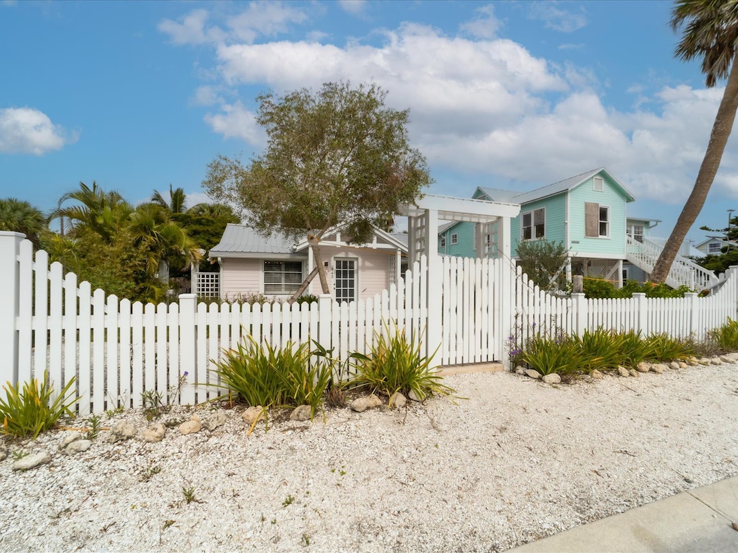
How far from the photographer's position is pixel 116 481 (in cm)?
290

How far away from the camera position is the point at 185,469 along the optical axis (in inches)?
120

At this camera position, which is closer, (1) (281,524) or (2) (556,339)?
(1) (281,524)

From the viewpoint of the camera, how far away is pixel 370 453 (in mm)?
3335

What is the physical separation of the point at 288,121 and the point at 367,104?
1.72 m

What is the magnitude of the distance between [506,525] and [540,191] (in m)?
20.1

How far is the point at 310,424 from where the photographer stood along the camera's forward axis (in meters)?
3.77

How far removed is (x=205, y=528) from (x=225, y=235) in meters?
16.2

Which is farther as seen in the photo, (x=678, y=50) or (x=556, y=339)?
(x=678, y=50)

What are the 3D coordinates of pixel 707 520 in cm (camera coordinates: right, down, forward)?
(232, 168, 271)

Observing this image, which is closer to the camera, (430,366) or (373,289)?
(430,366)

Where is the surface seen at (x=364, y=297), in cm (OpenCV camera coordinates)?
(-16, 87, 1660)

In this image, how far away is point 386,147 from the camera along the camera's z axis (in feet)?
27.5

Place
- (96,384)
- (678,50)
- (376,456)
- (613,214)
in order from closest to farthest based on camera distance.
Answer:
(376,456) → (96,384) → (678,50) → (613,214)

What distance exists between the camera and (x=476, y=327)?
19.3 feet

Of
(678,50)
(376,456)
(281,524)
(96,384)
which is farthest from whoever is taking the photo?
(678,50)

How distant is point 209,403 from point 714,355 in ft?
28.1

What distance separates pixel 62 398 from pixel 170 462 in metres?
1.54

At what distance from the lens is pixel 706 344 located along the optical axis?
7.63m

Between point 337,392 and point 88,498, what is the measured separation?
220 centimetres

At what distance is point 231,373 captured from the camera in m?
4.20

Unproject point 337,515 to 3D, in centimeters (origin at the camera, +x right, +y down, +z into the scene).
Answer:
(-20, 155, 259)

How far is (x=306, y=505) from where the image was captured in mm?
2667
